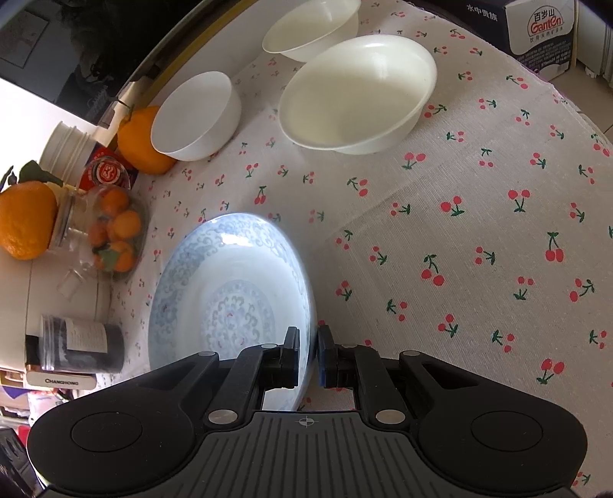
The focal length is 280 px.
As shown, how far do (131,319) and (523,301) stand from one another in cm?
38.9

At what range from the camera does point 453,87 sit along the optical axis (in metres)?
0.16

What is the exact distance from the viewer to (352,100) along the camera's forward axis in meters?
0.21

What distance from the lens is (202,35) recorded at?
0.27 meters

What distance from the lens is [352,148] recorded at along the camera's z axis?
0.15 meters

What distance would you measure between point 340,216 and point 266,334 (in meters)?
0.09

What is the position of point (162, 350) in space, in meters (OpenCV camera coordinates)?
(-0.131, 0.078, 0.229)

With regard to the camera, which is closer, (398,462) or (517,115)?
(398,462)

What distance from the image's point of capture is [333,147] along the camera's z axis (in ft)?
0.50

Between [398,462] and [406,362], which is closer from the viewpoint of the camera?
[398,462]

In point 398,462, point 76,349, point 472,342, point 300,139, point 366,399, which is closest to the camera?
point 398,462

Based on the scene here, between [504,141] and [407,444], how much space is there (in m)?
0.18

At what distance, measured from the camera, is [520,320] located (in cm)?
11.7

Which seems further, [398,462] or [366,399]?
[366,399]

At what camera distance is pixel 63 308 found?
0.28 m

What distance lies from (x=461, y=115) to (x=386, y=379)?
0.18 metres

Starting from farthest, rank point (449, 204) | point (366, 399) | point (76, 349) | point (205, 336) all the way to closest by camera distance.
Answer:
point (76, 349) > point (205, 336) > point (449, 204) > point (366, 399)

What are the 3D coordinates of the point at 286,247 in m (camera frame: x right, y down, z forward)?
(-0.013, -0.010, 0.172)

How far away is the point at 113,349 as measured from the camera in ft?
0.99

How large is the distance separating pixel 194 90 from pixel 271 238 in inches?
8.89

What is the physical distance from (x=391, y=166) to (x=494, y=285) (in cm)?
10.1

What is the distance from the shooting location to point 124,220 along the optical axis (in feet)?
1.00

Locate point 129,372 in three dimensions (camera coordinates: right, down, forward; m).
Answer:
(-0.227, 0.138, 0.296)
